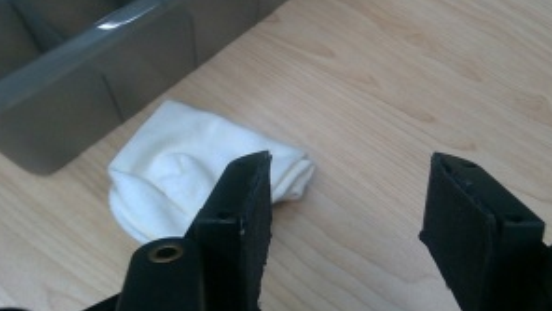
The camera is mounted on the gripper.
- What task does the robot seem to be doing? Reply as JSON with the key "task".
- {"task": "picking up the white cloth"}
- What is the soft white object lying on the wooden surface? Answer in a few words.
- A folded cloth
- Which of the table near [495, 66] and the spot at pixel [502, 229] is the camera farther from?
- The table near [495, 66].
- Between the spot at pixel [327, 28] and the spot at pixel [536, 297], how far is it?
- 264 mm.
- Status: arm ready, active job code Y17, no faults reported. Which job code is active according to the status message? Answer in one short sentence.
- The active job code is Y17.
- What's the as-the-crow-flies distance from the grey tray near [55, 84] to the white cloth near [179, 172]?
- 67 mm.
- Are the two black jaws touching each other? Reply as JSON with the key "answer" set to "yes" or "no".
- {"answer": "no"}
- The spot at pixel [502, 229] to the table near [495, 66], how far?
- 280 mm.
